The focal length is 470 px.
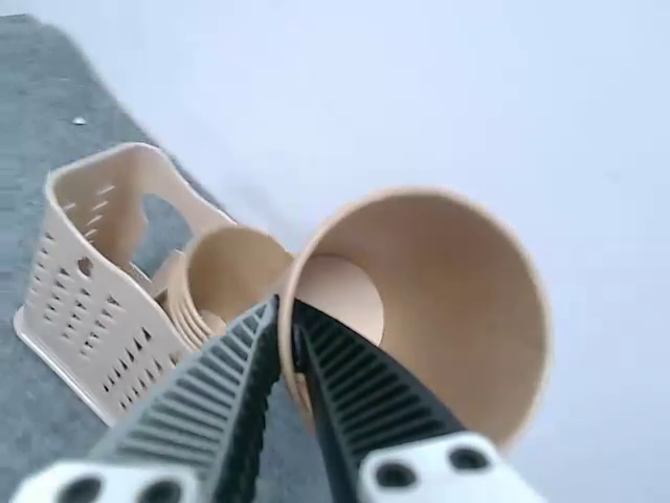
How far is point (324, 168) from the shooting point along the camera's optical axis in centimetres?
43.5

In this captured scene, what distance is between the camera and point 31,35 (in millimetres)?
485

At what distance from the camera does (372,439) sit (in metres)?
0.085

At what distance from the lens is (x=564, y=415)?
442 mm

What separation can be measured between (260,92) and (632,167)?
0.996ft

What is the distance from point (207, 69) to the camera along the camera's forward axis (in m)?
0.441

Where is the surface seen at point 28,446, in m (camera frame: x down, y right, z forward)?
(0.126, -0.197, 0.305)

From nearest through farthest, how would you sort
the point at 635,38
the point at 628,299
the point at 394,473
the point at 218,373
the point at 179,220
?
1. the point at 394,473
2. the point at 218,373
3. the point at 635,38
4. the point at 628,299
5. the point at 179,220

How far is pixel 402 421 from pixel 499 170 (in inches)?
12.57

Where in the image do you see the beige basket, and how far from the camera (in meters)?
[89, 283], 0.254 meters

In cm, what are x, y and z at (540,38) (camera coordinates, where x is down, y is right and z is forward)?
(-14.4, 14.0, 32.0)

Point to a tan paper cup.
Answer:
[440,305]

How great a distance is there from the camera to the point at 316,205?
0.457 m

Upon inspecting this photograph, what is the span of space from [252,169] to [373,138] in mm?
134

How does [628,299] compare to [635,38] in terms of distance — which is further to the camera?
[628,299]

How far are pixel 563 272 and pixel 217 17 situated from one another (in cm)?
36.4

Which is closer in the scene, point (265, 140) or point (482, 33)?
point (482, 33)

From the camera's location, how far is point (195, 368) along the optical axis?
0.333ft

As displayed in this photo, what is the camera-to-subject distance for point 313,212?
46.3 cm
